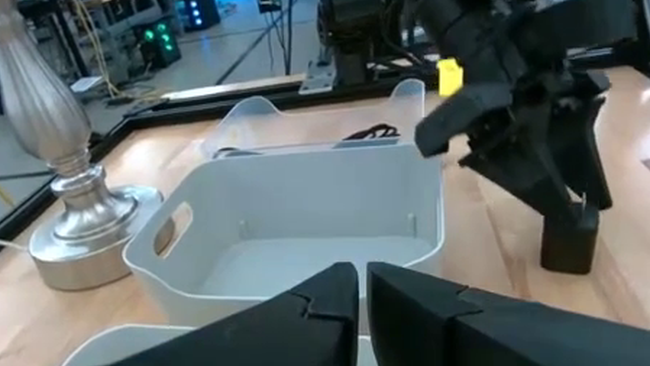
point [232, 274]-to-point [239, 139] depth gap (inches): 4.4
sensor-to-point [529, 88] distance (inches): 11.9
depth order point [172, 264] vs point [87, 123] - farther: point [87, 123]
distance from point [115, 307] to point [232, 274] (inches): 4.0
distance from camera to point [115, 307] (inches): 14.9
